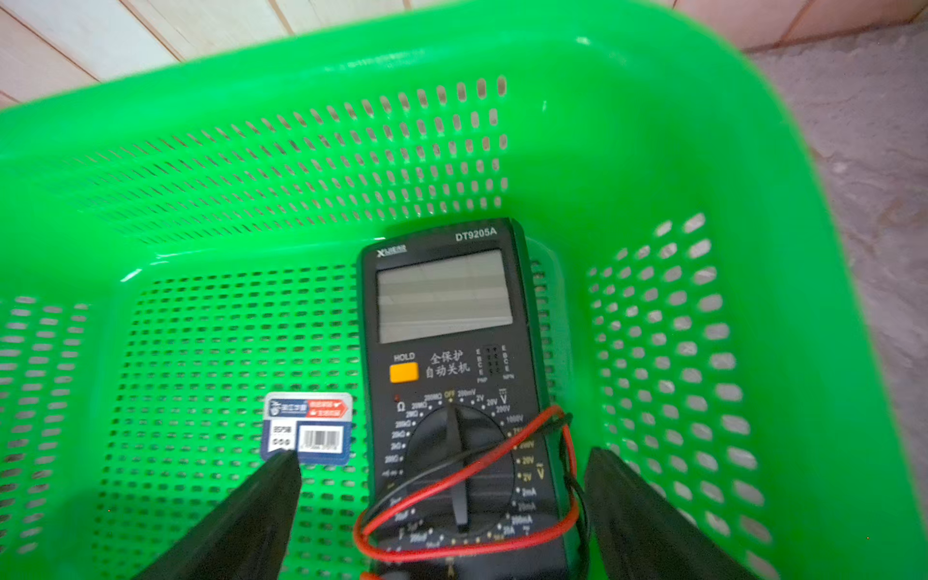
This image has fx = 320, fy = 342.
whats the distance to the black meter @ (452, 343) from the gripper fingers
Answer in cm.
5.5 cm

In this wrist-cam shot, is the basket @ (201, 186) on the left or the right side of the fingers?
left

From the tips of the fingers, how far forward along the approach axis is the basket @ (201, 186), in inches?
4.2 in

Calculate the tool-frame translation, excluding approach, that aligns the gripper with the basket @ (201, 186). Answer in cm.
12.7 cm to the left / 5.6 cm up

